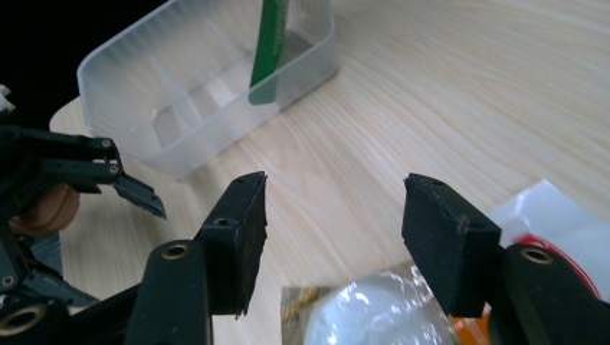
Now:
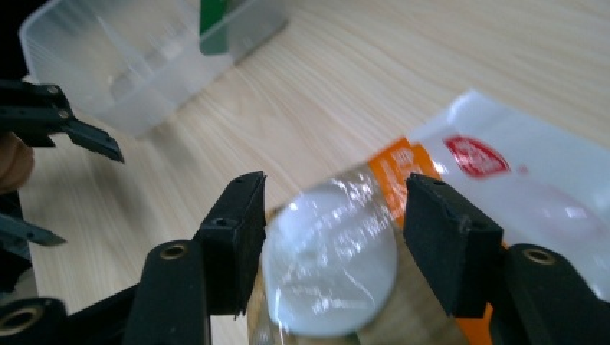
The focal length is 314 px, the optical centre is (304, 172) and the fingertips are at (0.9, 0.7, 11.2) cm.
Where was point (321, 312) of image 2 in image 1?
out of view
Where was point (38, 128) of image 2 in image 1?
[88, 180]
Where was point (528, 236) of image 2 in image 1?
out of view
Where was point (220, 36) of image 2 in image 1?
[270, 87]
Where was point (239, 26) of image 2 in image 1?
[289, 76]
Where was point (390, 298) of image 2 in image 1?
out of view
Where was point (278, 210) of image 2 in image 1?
[323, 294]
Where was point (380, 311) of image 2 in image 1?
out of view
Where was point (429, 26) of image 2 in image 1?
[492, 94]
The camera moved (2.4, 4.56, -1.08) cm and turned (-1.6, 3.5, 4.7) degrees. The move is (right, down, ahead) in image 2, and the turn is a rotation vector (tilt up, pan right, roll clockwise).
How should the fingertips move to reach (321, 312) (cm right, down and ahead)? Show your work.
Same point in image 1: out of view, so can't triangulate
Estimated depth ≈ 15.8 cm
Right of the camera = (x - centre x) × depth / focal length = (321 - 304) × 15.8 / 314 = 0.9 cm
Down from the camera = (y - centre y) × depth / focal length = (312 - 172) × 15.8 / 314 = 7.0 cm
From the fingertips = (right, down, depth) - fingertips = (0.9, 7.0, 15.8) - (0.9, 0.7, 11.2) = (0.0, 6.3, 4.6) cm
Between the fingers? no
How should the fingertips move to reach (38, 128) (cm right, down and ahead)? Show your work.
Same point in image 1: (88, 180)
Lens distortion: small
With the camera's turn undone = (88, 180) rotated by (1.6, -3.5, -4.7) degrees = (60, 191)
Disparity in y = 191 - 128 = 63 px
Pixels from centre = 191 - 172 = 19 px
Depth = (focal length × move down - pixels from centre × move ahead) / disparity = (314 × 4.56 - 19 × (-1.08)) / 63 = (1431.84 - (-20.52)) / 63 = 1452.36 / 63 = 23.1 cm
Right of the camera ≈ -19.9 cm
Down from the camera ≈ -3.2 cm
From the fingertips = (right, down, depth) - fingertips = (-19.9, -3.2, 23.1) - (0.9, 0.7, 11.2) = (-20.8, -3.9, 11.9) cm
Between the fingers? no
